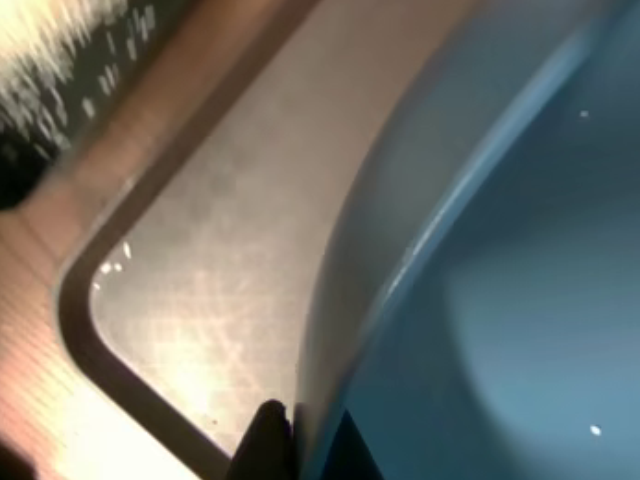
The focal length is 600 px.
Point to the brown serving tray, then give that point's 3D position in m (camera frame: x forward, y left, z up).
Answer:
[203,270], at (0.297, 0.058, -0.015)

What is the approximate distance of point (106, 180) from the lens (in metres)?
0.29

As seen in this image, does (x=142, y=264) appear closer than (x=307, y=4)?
No

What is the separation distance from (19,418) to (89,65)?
0.664 ft

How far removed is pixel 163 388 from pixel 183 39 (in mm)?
178

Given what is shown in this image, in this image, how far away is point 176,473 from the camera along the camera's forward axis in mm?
330

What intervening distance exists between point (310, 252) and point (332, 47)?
9.5 centimetres

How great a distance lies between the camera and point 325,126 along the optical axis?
275mm

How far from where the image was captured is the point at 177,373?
31.2cm

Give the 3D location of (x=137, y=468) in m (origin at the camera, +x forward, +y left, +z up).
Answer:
(0.332, 0.103, -0.128)

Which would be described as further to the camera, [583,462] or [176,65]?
[176,65]

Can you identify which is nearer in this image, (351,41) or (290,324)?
(351,41)

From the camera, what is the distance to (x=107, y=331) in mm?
310

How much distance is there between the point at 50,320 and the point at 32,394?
0.06m

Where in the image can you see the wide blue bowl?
(628, 233)

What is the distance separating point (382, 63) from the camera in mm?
267

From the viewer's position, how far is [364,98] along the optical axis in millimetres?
271

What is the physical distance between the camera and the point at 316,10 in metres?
0.26

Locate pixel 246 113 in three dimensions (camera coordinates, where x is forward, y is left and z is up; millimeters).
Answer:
(277, 35, 59)
